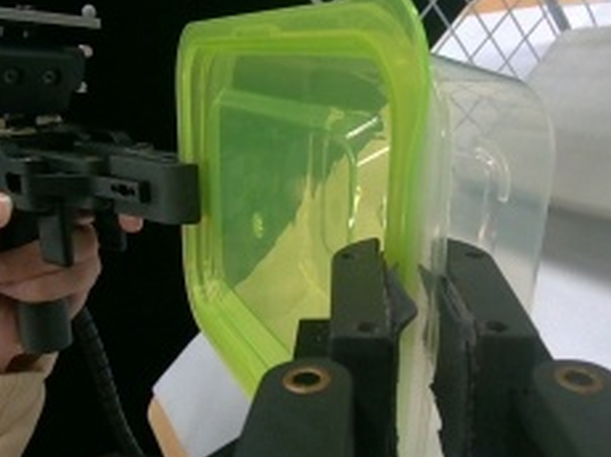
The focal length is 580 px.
Tell me the distance from the viewpoint to the point at (x=538, y=9). Answer in a sentence.
Its depth is about 19.6 inches.
From this vantage point, how far off is the container located at (x=302, y=165)? Tell me briefly.
7.7 inches or so.
At what distance from the camera does the point at (x=556, y=239) appear? Tell me briefly.
Roughly 13.3 inches.
Which sits in front relative to the camera, the point at (x=33, y=54) or the point at (x=302, y=260)? Answer in a sentence.
I'd say the point at (x=302, y=260).
Where along the depth axis is the point at (x=488, y=381), counting from the camera? Answer in a sentence.
The point at (x=488, y=381) sits about 2.9 inches away.
Not the pixel distance, the real one: how far is the container located at (x=302, y=165) from the point at (x=33, y=54)? Tell me briefly.
About 5.6 inches.
What is the Euclidean distance between the point at (x=604, y=228) and the point at (x=302, y=260)? Answer in a sentence.
I'd say 8.3 inches.
